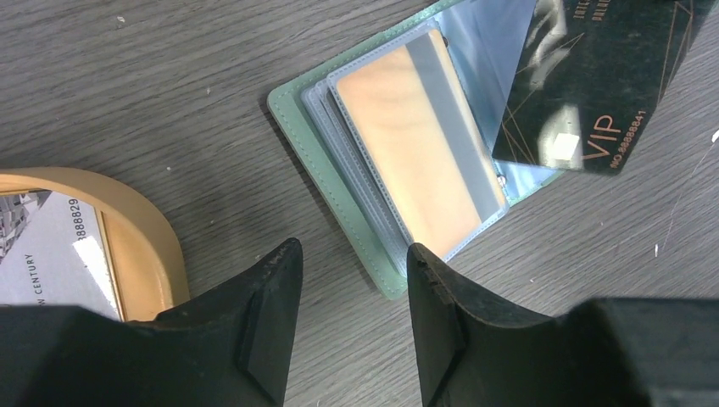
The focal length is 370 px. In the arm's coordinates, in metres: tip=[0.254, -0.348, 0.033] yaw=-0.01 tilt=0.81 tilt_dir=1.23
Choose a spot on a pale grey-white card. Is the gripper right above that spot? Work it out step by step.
Pale grey-white card: pixel (41, 253)
Where the gripper would land: (346, 245)
Error right in the image ≈ -0.108 m
Error up in the image ≈ 0.004 m
Image right, in the arm's axes = (cos(yaw), sin(yaw)) = (cos(-0.01), sin(-0.01)) = (1.000, -0.010)
Image up, in the arm's axes = (-sin(yaw), cos(yaw)) = (0.010, 1.000)
Move = error right × image right + error up × image up = -0.108 × (1.000, -0.010) + 0.004 × (0.010, 1.000) = (-0.108, 0.005) m
Goal = tip + move = (0.254, -0.348) + (-0.108, 0.005) = (0.146, -0.343) m
Distance to move = √((-0.108)² + 0.005²) = 0.108 m
Lined up (within 0.02 m)? 0.108 ≥ 0.02, so no
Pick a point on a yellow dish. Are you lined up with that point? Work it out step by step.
Yellow dish: pixel (153, 246)
Where the gripper would land: (346, 245)
Error right in the image ≈ -0.067 m
Error up in the image ≈ 0.012 m
Image right, in the arm's axes = (cos(yaw), sin(yaw)) = (cos(-0.01), sin(-0.01)) = (1.000, -0.010)
Image up, in the arm's axes = (-sin(yaw), cos(yaw)) = (0.010, 1.000)
Move = error right × image right + error up × image up = -0.067 × (1.000, -0.010) + 0.012 × (0.010, 1.000) = (-0.067, 0.013) m
Goal = tip + move = (0.254, -0.348) + (-0.067, 0.013) = (0.187, -0.335) m
Distance to move = √((-0.067)² + 0.013²) = 0.068 m
Lined up (within 0.02 m)? 0.068 ≥ 0.02, so no
